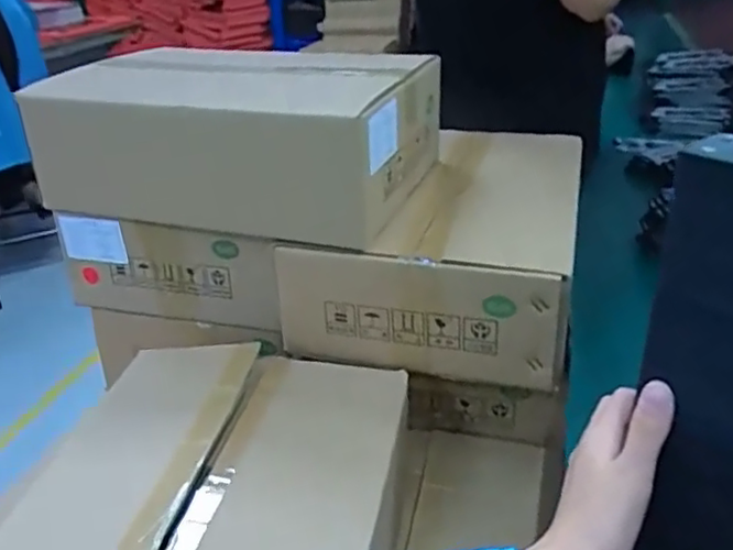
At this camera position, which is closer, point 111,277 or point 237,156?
point 237,156

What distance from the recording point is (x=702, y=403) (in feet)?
1.184

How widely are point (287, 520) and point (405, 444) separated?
176 mm

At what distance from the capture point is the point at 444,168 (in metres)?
0.940

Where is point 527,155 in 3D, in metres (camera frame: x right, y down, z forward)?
(0.236, -0.175, 1.005)

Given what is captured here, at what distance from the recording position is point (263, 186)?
2.403 feet

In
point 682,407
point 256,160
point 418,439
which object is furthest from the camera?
point 418,439

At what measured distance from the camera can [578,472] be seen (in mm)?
409

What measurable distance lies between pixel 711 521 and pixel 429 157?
63.5cm

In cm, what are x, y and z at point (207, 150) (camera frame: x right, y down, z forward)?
(-16.7, -13.1, 71.3)

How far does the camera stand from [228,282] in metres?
0.841

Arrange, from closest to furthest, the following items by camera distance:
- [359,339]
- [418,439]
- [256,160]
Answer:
[256,160] → [359,339] → [418,439]

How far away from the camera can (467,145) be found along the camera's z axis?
39.92 inches

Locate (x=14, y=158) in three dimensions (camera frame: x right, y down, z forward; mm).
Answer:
(-1059, -350, 2031)

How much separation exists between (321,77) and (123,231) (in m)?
0.307

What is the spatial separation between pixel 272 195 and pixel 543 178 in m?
0.463

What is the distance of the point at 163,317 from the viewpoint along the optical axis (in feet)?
2.950

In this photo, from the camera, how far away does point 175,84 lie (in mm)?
865

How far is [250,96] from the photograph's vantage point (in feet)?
2.810

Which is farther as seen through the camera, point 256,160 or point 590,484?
point 256,160

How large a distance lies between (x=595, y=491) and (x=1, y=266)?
251.5 cm

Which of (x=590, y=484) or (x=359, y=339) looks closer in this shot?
(x=590, y=484)

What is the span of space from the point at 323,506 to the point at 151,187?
402 millimetres
